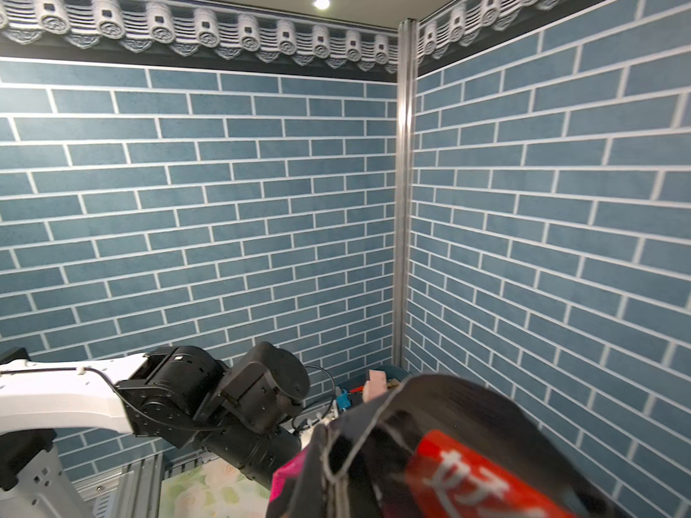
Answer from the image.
the surface at (x=6, y=243) depth = 0.482 meters.
nearer of the surface at (x=411, y=109) and the surface at (x=262, y=393) = The surface at (x=262, y=393).
front-most of the surface at (x=648, y=380), the surface at (x=277, y=168) = The surface at (x=648, y=380).
greater camera distance (the surface at (x=444, y=232), the surface at (x=49, y=212)) = The surface at (x=444, y=232).
the surface at (x=6, y=243) ↔ the surface at (x=411, y=109) distance = 0.890 meters.
spatial distance the surface at (x=49, y=212) to the surface at (x=277, y=168) = 0.438 meters.
